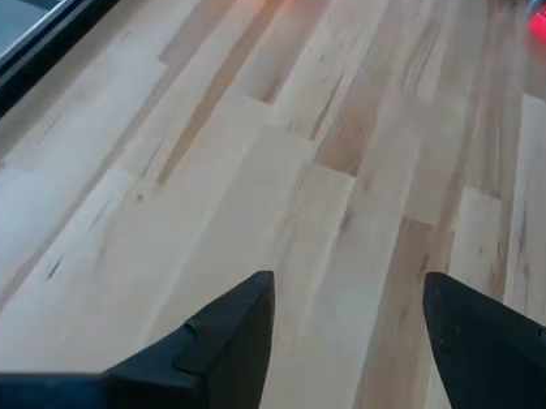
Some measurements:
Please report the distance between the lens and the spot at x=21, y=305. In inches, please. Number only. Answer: 10.8
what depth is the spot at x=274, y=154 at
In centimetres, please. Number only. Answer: 34.7
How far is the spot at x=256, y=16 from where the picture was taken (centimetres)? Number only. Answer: 43.6
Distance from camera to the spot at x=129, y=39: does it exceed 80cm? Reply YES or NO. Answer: NO.
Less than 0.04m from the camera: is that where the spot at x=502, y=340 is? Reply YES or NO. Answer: NO.
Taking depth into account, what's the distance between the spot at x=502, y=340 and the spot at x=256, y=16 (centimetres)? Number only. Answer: 43.0
